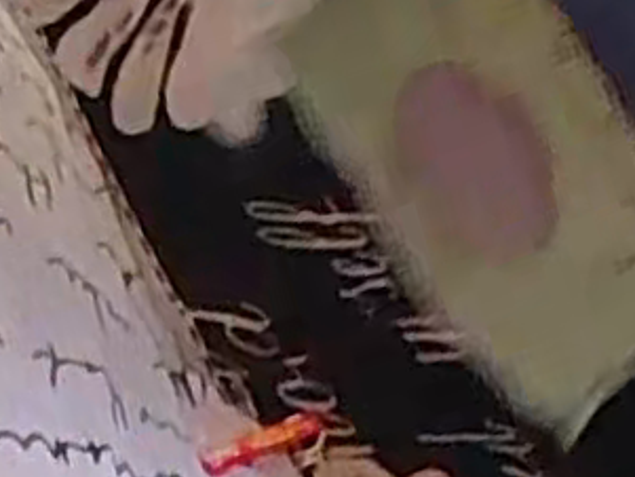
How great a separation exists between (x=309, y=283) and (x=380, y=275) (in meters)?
0.13

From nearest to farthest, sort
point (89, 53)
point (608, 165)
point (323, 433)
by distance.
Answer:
point (608, 165)
point (323, 433)
point (89, 53)

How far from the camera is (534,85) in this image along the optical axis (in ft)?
1.99

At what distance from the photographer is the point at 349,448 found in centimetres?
88.5

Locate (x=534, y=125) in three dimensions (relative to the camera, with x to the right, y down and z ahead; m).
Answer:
(0.101, -0.052, 0.612)

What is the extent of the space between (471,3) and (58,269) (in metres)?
0.33

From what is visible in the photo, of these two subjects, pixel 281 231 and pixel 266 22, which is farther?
pixel 281 231

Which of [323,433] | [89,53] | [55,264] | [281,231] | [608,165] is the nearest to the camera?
[608,165]

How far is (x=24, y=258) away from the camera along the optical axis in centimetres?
77.7

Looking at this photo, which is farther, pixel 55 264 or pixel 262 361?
pixel 262 361

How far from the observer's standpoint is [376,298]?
0.99m

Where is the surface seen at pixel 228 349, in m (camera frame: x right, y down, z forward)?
(-0.061, 0.077, 0.948)

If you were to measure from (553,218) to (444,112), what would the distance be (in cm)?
7.2

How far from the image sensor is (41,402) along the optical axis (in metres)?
0.63

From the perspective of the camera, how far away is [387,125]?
0.63 metres

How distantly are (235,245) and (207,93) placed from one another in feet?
0.43

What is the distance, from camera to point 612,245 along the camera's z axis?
613 mm

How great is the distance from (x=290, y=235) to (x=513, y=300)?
0.38 metres

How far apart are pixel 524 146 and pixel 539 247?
4.9 cm

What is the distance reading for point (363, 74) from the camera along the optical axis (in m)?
0.62

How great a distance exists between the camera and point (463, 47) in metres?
0.61

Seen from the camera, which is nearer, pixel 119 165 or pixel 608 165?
pixel 608 165

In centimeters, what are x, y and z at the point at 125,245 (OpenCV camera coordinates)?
(-14.0, 0.5, 99.6)
